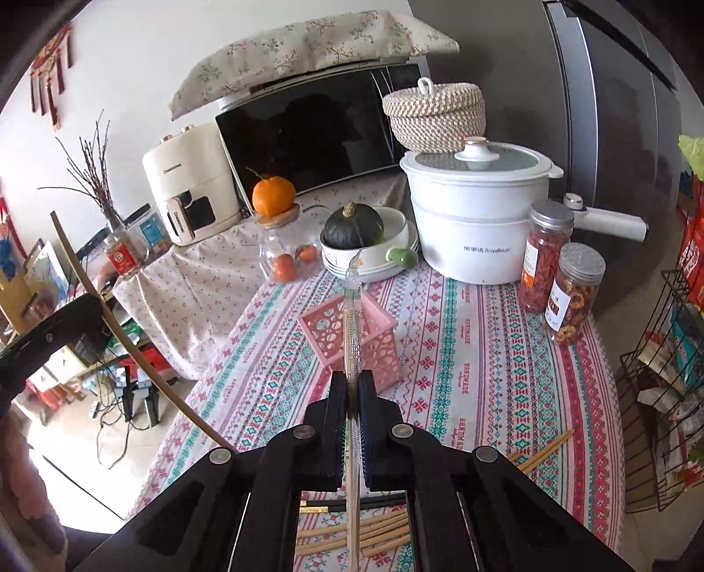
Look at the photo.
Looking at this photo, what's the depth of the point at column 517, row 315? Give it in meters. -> Around 0.320 m.
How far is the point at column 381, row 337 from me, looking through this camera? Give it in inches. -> The point at column 381, row 337 sits about 9.7 in away.
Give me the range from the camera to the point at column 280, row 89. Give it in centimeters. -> Maybe 38.4 cm.
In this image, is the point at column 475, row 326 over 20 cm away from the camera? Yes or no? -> yes
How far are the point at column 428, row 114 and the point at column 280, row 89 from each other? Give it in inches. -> Straight line: 12.1 in.
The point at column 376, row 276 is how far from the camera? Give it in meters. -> It's about 0.421 m away.
